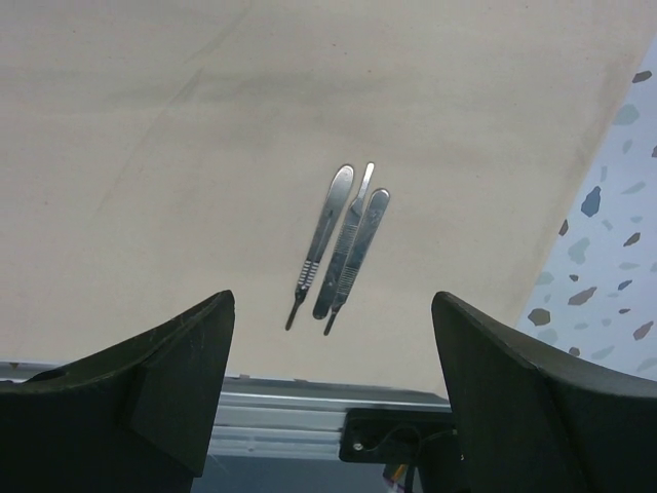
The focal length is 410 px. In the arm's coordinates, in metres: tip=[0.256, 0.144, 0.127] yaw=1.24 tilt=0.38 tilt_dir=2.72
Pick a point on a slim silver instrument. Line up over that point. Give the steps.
Slim silver instrument: pixel (354, 213)
Spot straight below the gripper: (327, 191)
Gap right in the image ≈ 0.018 m
Gap up in the image ≈ -0.015 m
Image right, in the arm's axes = (cos(yaw), sin(yaw)) = (cos(1.24), sin(1.24)) = (0.325, 0.946)
Image up, in the arm's axes = (-sin(yaw), cos(yaw)) = (-0.946, 0.325)
Move = gap right × image right + gap up × image up = 0.018 × (0.325, 0.946) + (-0.015) × (-0.946, 0.325) = (0.020, 0.012) m
Target = tip + move = (0.256, 0.144) + (0.020, 0.012) = (0.276, 0.156) m
Distance to move = √(0.020² + 0.012²) = 0.023 m
Lined up to begin with (within 0.02 m)? 0.023 ≥ 0.02, so no
